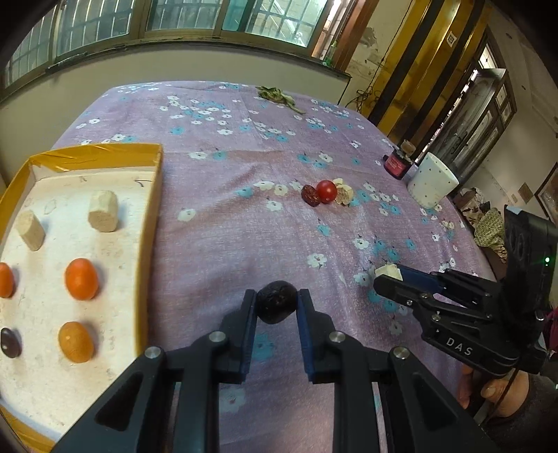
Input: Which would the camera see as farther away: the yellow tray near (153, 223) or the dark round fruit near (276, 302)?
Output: The yellow tray.
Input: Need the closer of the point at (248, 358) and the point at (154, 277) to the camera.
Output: The point at (248, 358).
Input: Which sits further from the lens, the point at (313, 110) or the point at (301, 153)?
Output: The point at (313, 110).
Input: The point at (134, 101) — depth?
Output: 319 mm.
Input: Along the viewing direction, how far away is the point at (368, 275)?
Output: 230 mm.
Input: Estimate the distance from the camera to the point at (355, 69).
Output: 1044 mm.
